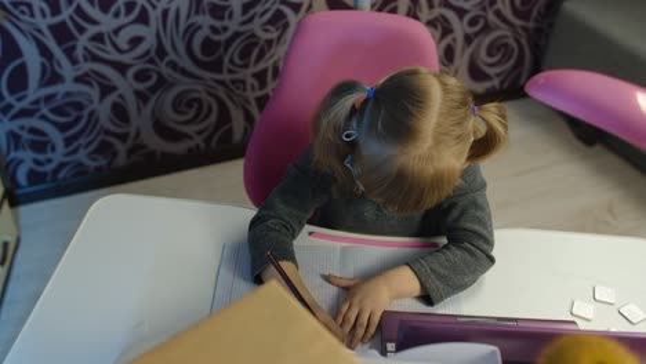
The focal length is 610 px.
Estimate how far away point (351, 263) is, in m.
0.817
